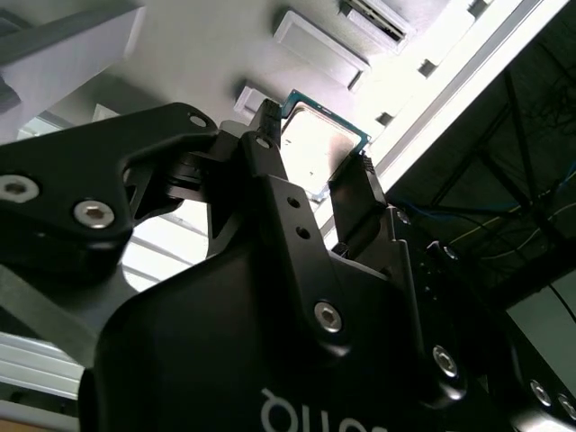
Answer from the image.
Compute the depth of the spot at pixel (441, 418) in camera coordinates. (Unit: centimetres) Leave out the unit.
7.1
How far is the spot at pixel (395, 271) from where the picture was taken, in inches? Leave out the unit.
3.9
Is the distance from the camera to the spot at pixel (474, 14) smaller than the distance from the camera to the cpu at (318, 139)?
no
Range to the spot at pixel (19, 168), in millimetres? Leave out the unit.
65
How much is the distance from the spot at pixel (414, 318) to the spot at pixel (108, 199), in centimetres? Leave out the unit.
7.1
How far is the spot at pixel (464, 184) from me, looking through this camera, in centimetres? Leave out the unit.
122.4
